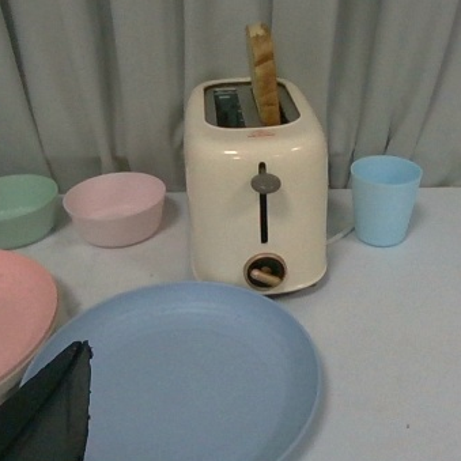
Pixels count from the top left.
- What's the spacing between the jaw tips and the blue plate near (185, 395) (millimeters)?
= 345
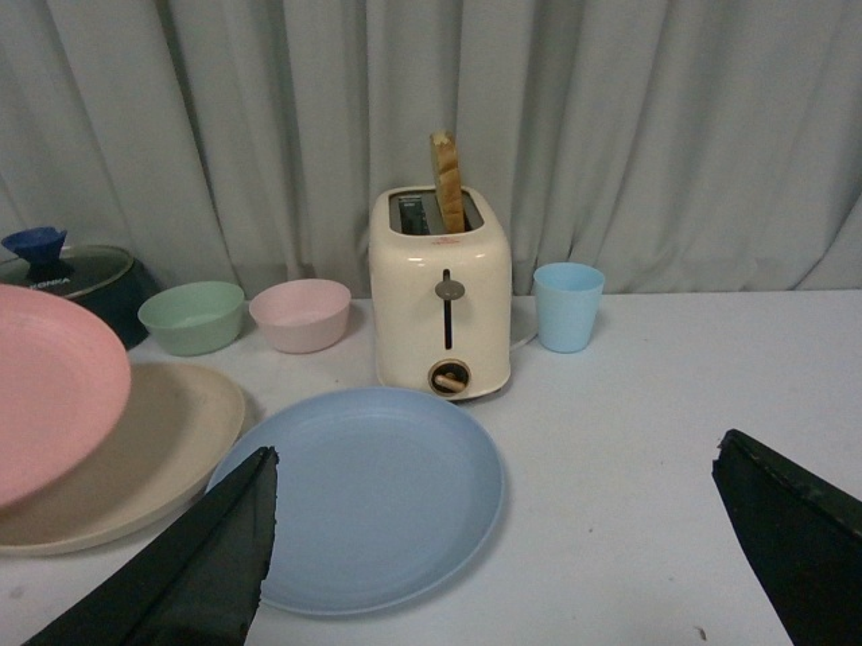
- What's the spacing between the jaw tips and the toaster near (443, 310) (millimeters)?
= 375
